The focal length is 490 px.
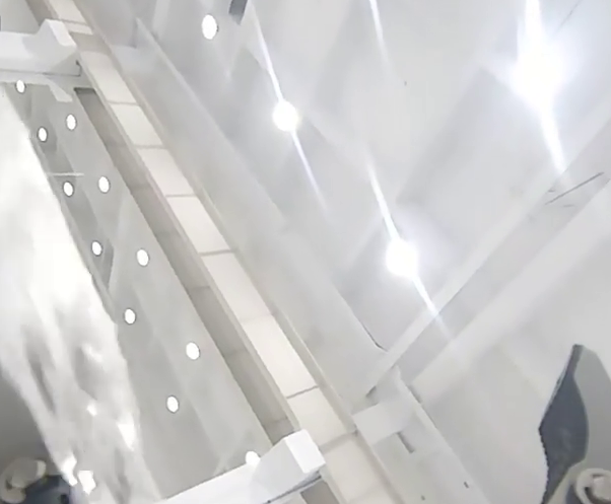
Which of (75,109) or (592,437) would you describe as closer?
(592,437)

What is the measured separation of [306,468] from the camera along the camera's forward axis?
370.1 centimetres

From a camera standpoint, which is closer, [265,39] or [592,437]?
[592,437]

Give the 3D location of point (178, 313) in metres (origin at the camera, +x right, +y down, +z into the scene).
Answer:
(-1.475, 0.716, 5.655)

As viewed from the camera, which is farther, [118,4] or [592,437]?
[118,4]

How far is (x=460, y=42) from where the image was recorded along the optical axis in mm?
3277

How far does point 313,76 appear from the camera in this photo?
428.4 cm

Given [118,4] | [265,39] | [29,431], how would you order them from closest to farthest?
[29,431] → [265,39] → [118,4]

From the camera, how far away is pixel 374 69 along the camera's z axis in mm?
3805

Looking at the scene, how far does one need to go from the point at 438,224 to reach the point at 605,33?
4.840 ft

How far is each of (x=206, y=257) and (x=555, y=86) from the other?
3.334m

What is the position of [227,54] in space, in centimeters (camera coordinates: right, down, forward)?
(-75.1, -191.2, 502.8)

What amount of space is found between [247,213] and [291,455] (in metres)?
2.428

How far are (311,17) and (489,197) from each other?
84.69 inches

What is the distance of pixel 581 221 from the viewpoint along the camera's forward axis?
2.775 meters

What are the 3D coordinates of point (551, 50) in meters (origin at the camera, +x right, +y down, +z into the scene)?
(1.412, -1.163, 2.880)

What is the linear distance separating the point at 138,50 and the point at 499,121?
4447mm

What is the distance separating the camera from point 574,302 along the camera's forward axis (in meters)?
2.835

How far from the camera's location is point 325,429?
157.80 inches

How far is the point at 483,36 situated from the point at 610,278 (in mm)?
1682

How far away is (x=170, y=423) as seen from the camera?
6026 mm

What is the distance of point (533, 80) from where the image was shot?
296.8 centimetres

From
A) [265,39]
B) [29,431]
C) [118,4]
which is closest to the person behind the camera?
[29,431]
